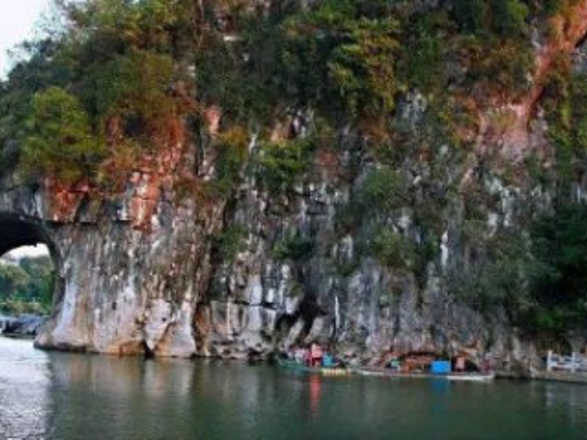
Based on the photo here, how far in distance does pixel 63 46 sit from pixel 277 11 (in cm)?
1050

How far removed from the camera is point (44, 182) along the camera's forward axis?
146ft

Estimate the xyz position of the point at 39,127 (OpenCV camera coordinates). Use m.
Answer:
(-10.53, -3.84, 43.46)

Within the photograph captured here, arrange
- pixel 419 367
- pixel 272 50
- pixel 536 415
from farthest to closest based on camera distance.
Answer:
pixel 272 50, pixel 419 367, pixel 536 415

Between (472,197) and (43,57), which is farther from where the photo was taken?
(43,57)

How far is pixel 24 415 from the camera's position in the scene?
22554 mm

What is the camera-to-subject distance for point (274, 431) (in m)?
21.2

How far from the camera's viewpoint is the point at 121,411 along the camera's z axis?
23625 mm

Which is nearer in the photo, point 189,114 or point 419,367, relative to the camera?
point 419,367

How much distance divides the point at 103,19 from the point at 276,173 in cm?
1034

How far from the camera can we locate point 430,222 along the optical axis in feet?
134

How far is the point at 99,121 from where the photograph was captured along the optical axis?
1744 inches

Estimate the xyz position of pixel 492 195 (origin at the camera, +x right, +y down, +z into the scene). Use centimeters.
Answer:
(772, -96, 4137)

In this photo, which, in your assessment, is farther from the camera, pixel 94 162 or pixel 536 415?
pixel 94 162

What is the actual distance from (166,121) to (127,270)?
21.6ft

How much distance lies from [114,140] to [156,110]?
7.20 feet

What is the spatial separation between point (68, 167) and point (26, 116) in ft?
10.5

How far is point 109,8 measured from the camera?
4655 cm

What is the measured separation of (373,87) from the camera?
4271cm

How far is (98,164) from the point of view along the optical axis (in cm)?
4407

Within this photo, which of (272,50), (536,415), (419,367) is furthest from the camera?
(272,50)

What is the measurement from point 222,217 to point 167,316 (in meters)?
5.07

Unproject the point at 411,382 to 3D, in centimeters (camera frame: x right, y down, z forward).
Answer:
(388, 533, 3485)
